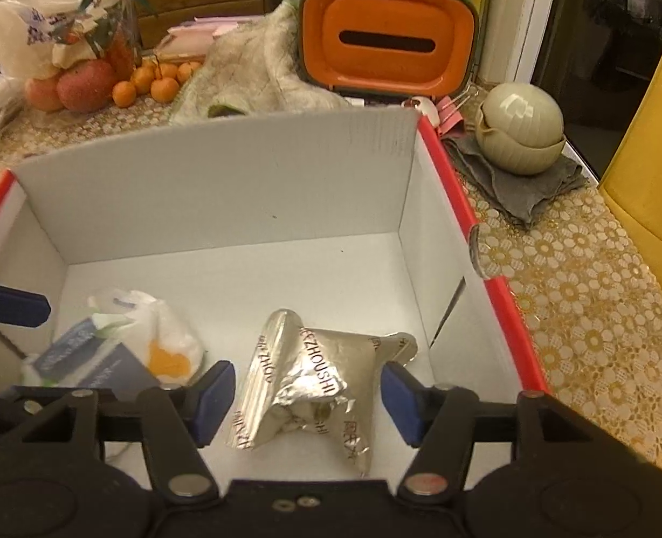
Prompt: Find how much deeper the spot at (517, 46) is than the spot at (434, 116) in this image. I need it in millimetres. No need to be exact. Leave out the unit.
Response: 788

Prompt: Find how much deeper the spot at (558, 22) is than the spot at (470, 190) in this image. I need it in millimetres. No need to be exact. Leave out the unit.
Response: 710

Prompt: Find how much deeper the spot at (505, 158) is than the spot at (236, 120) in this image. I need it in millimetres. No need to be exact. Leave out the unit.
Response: 115

